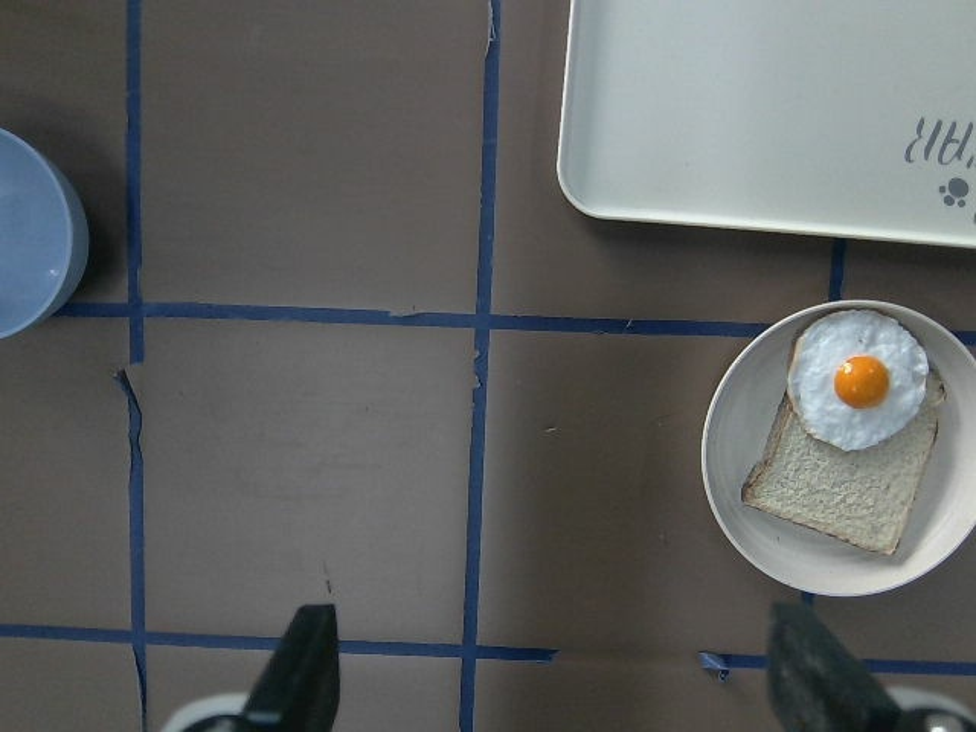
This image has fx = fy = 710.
Which side of the plate @ [815, 563] do I nudge, right or left, so it ends up closer to the middle of the image?
(A) right
(B) left
A
Sliding the camera sideways to get the tray @ [773, 115] out of the shot quickest, which way should it move, right or left?
(A) right
(B) left
B
If one arm comes in from the left edge of the photo and another from the right, which arm is farther from the plate @ [815, 563], right or left?
(A) left
(B) right
A
